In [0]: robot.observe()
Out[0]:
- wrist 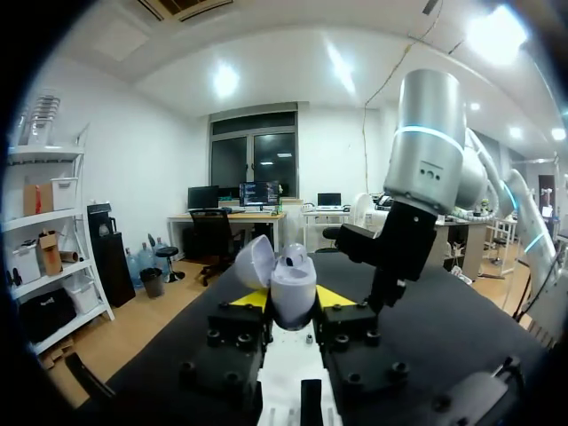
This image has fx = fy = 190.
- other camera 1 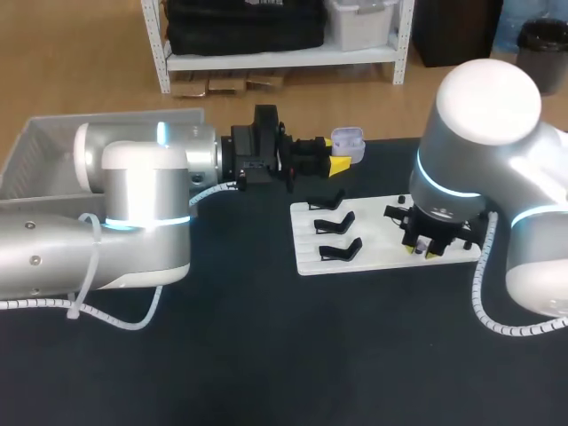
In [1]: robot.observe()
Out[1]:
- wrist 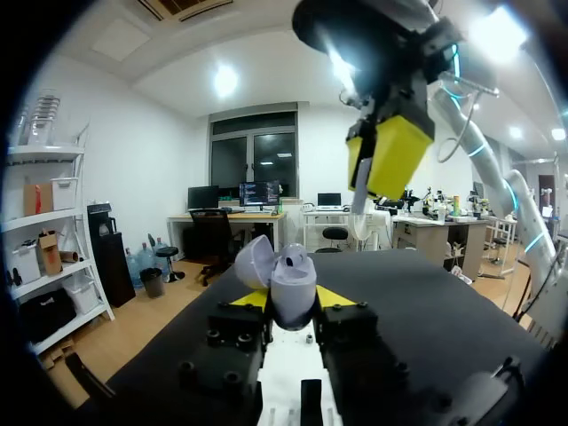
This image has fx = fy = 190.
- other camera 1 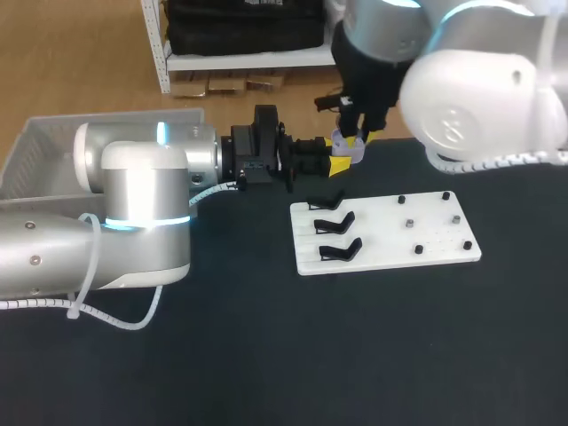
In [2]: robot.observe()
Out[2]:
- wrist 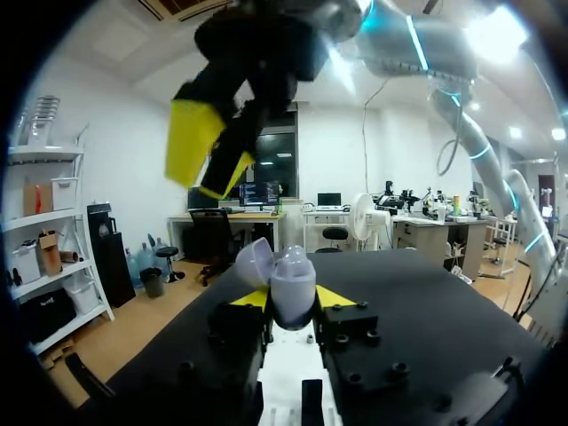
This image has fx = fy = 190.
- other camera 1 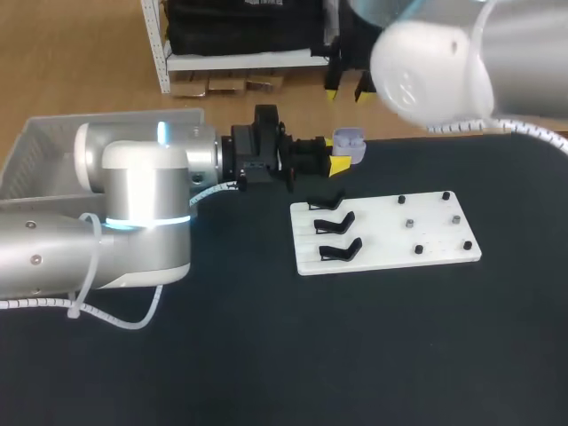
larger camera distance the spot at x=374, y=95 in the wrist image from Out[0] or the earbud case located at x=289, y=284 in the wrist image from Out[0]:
The spot at x=374, y=95 in the wrist image from Out[0].
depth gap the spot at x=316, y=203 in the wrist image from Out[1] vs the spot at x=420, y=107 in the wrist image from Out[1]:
2.80 meters.
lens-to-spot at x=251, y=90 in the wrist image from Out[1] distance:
2.18 meters.
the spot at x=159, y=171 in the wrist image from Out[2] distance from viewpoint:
2.12 meters.
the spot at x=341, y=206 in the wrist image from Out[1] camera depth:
2.53 meters.
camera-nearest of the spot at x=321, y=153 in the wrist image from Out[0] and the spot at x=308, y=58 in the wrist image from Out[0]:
The spot at x=308, y=58 in the wrist image from Out[0].
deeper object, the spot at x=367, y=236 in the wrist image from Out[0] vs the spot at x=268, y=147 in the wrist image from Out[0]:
The spot at x=268, y=147 in the wrist image from Out[0].
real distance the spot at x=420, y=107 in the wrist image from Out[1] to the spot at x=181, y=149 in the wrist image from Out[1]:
3.29 meters.
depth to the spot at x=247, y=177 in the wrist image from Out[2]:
3.11 meters.
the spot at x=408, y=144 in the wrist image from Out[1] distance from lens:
0.07 meters.
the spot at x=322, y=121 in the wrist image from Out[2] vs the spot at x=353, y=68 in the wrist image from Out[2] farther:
The spot at x=322, y=121 in the wrist image from Out[2].
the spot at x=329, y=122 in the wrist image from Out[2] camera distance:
2.67 meters.
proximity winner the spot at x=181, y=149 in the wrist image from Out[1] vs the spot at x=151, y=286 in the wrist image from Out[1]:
The spot at x=151, y=286 in the wrist image from Out[1].
